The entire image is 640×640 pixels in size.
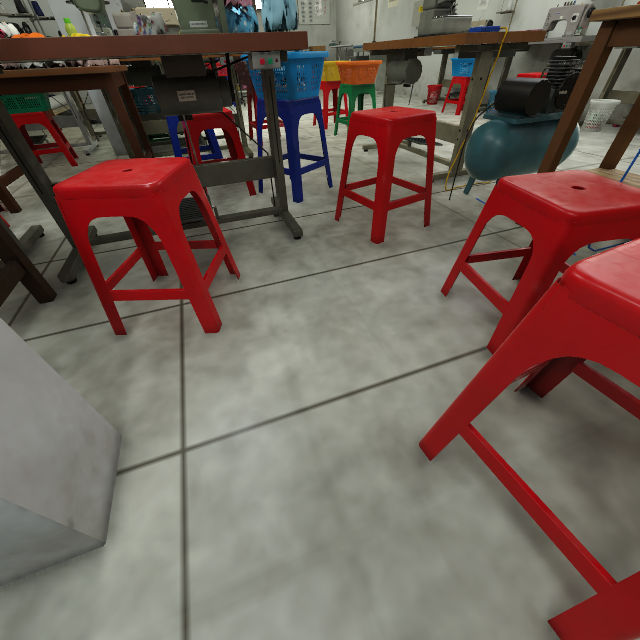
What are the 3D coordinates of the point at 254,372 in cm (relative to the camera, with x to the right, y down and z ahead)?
(-19.5, 15.6, 86.7)

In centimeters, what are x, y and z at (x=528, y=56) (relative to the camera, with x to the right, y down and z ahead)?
(282.8, -357.4, 395.2)

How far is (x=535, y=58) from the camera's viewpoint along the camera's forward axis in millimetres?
3881

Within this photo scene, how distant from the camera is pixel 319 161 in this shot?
6.193 feet

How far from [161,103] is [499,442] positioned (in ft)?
5.59

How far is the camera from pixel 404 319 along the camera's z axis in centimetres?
101.7

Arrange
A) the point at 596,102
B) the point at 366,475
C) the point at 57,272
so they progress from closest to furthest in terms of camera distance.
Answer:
1. the point at 366,475
2. the point at 57,272
3. the point at 596,102

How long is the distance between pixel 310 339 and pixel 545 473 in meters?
0.67

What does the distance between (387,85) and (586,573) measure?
10.325ft

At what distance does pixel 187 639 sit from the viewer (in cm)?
47.1

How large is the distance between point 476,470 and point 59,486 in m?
0.80

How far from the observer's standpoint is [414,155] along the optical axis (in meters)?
2.62

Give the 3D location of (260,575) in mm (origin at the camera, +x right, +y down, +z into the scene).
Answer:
(-107, 461, 526)

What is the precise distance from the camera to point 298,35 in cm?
98.6

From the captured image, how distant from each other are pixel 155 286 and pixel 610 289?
4.437 ft

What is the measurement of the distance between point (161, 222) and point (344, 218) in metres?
1.10

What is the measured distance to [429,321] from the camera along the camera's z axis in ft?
3.30

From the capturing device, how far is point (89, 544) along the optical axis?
543 mm

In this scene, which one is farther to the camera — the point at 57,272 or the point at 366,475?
the point at 57,272

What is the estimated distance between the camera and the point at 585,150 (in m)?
2.56

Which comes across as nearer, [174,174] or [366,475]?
[366,475]

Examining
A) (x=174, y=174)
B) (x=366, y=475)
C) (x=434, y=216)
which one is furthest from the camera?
(x=434, y=216)

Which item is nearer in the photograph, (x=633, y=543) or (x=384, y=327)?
(x=633, y=543)
